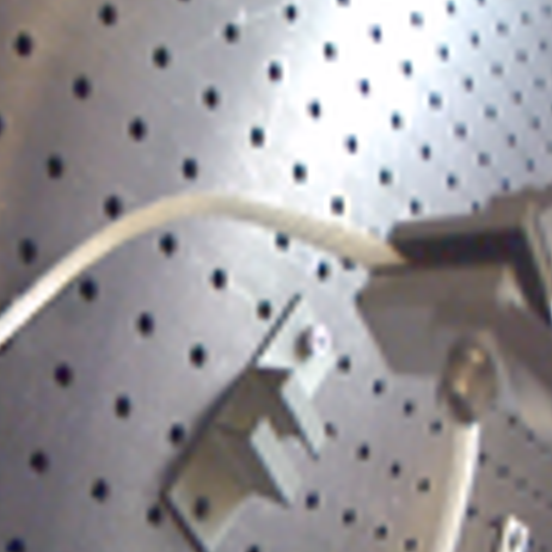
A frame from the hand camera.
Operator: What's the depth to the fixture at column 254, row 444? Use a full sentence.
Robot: Looking through the camera, the fixture at column 254, row 444 is about 23.3 cm away.
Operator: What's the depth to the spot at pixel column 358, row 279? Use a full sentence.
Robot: Looking through the camera, the spot at pixel column 358, row 279 is about 30.2 cm away.
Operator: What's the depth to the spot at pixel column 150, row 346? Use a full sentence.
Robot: Looking through the camera, the spot at pixel column 150, row 346 is about 23.7 cm away.
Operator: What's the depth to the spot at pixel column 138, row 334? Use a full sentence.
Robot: Looking through the camera, the spot at pixel column 138, row 334 is about 23.4 cm away.
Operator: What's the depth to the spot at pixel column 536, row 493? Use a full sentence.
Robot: Looking through the camera, the spot at pixel column 536, row 493 is about 40.4 cm away.
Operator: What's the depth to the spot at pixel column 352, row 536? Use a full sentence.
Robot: Looking through the camera, the spot at pixel column 352, row 536 is about 29.8 cm away.
